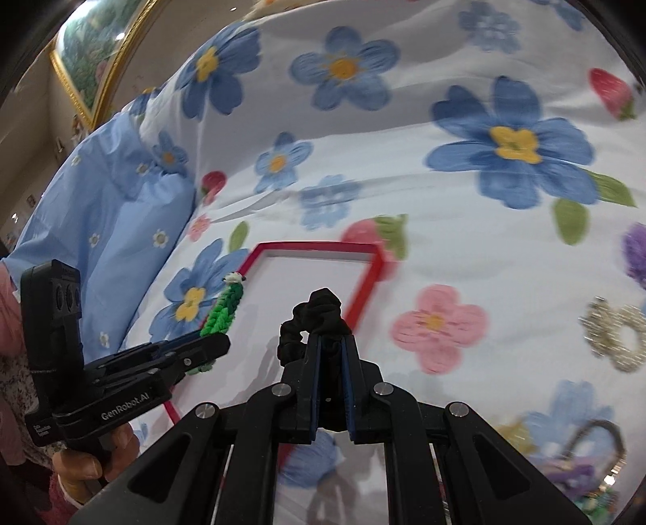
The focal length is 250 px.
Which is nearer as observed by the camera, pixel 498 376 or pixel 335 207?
pixel 498 376

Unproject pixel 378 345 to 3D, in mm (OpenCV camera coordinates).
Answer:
(45, 61, 213)

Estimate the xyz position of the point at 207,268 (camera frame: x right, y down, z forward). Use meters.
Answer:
(-0.237, -0.017, 0.449)

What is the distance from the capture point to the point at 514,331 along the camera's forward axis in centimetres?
15.4

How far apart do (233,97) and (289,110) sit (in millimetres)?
134

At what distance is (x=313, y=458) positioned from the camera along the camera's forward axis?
0.544 ft

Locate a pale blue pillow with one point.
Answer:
(105,210)

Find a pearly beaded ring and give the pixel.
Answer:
(614, 335)

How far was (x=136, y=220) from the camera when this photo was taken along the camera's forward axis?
20.91 inches

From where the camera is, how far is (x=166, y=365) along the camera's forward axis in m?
0.13

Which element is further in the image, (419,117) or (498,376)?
(419,117)

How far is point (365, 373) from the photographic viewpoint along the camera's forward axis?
3.47 inches

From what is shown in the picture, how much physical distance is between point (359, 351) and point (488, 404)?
4.88 inches

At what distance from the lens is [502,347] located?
0.15 m

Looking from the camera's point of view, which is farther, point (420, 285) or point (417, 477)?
point (420, 285)

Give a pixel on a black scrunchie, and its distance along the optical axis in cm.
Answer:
[313, 319], 13.7 cm

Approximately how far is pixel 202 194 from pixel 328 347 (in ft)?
2.20

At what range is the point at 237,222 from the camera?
487mm

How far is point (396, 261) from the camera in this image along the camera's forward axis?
0.863ft

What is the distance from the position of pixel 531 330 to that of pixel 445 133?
315mm
